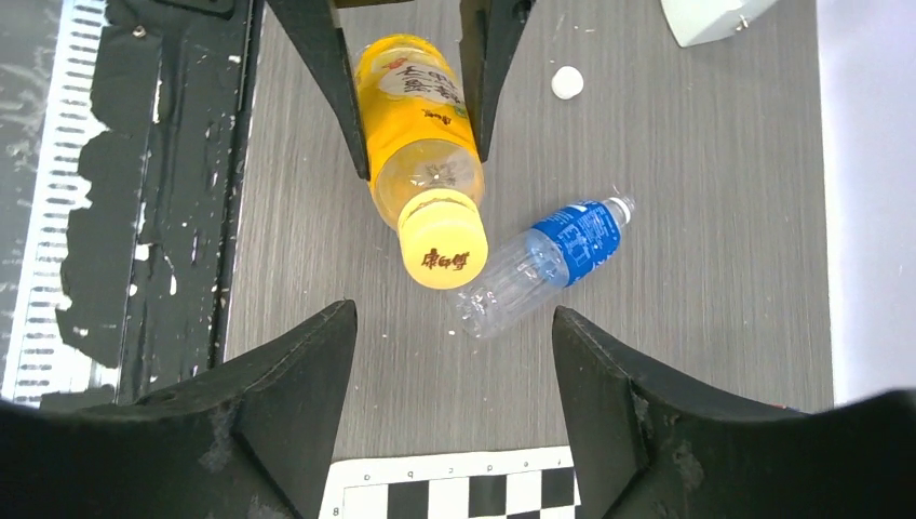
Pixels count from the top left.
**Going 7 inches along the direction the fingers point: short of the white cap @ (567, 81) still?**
yes

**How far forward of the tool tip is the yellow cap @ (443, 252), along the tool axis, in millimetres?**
20 millimetres

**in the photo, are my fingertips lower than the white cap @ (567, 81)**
yes

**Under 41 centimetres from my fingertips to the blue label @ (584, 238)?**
yes

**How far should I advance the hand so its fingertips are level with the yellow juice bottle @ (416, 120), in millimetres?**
91 millimetres

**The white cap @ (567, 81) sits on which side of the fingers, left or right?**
right

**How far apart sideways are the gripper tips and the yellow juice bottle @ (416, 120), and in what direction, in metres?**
0.016 metres to the left

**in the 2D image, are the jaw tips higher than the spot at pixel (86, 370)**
yes

